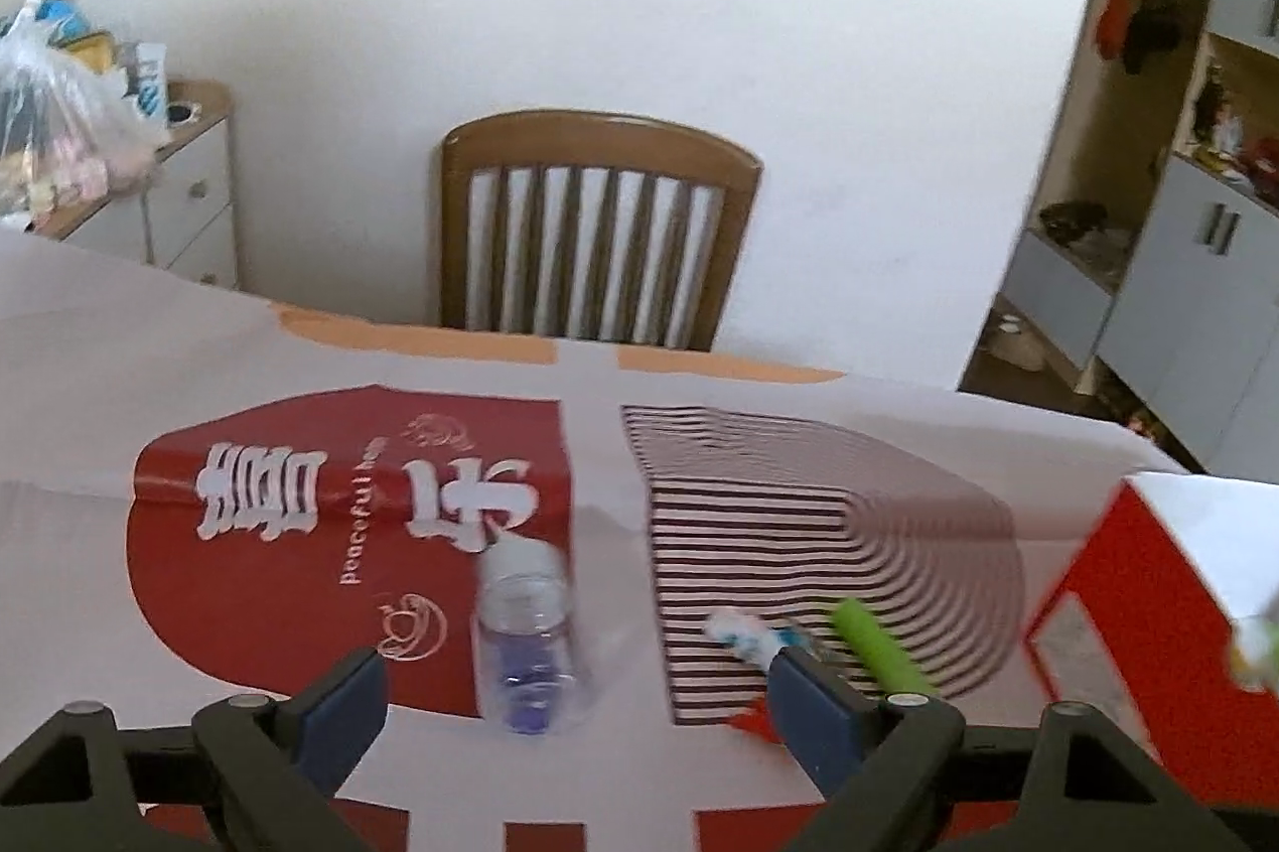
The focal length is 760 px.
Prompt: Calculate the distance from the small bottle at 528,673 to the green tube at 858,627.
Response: 14.6 cm.

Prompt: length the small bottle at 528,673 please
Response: 8.1 cm.

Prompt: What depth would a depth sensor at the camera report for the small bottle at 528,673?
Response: 27.1 cm.

